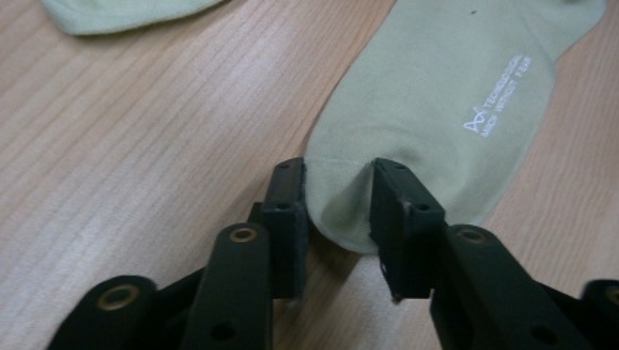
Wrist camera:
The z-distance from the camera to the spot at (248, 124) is 4.6 inches.
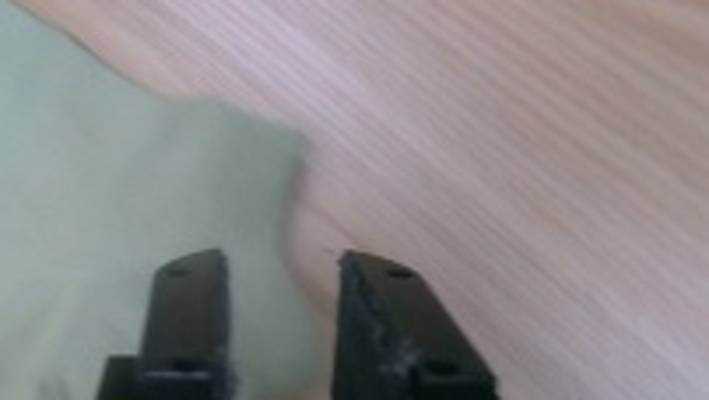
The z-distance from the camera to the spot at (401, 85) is 7.1 inches.
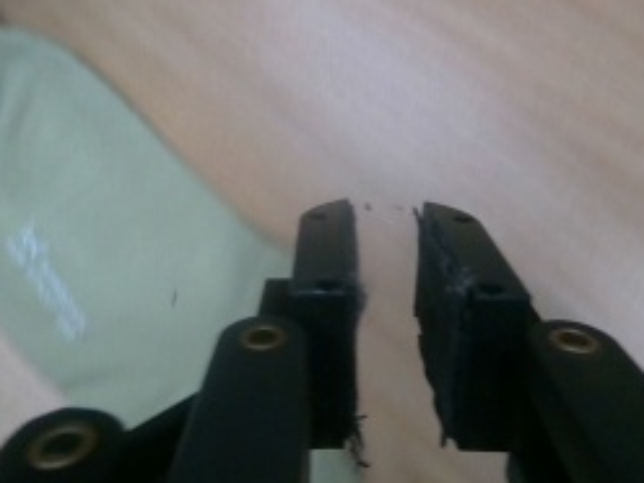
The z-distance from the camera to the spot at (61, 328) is 7.0 inches.
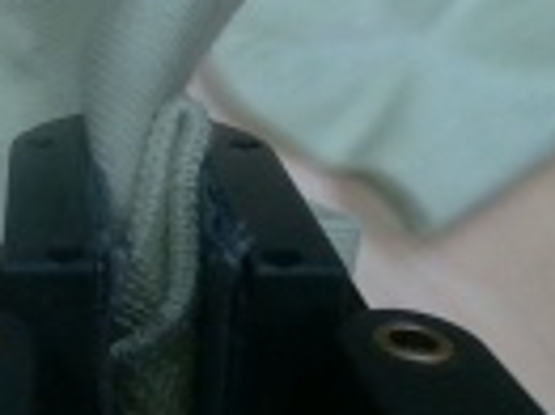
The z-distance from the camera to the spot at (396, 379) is 2.8 inches.
